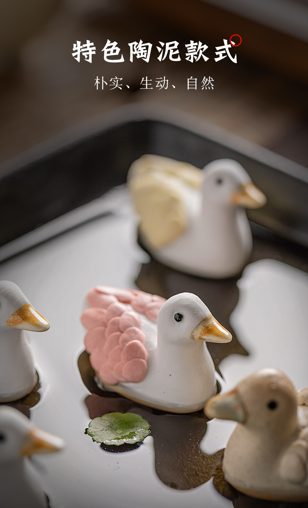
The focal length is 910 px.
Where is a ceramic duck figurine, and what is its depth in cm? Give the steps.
Location: (153, 347)
Edges: (86, 309), (216, 383)
Size in pixels = √((216 − 86)² + (383 − 309)²) = 150 px
Physical size ≈ 3.9 cm
Depth = focal length × physical size ÷ size in pixels = 910 × 3.9 ÷ 150 = 23.7 cm
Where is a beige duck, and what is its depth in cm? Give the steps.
Location: (194, 214)
Edges: (130, 167), (249, 253)
Size in pixels = √((249 − 130)² + (253 − 167)²) = 147 px
Physical size ≈ 4.7 cm
Depth = focal length × physical size ÷ size in pixels = 910 × 4.7 ÷ 147 = 29.1 cm
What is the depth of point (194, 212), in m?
0.296
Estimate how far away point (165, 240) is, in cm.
29.0
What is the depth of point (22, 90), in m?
0.426
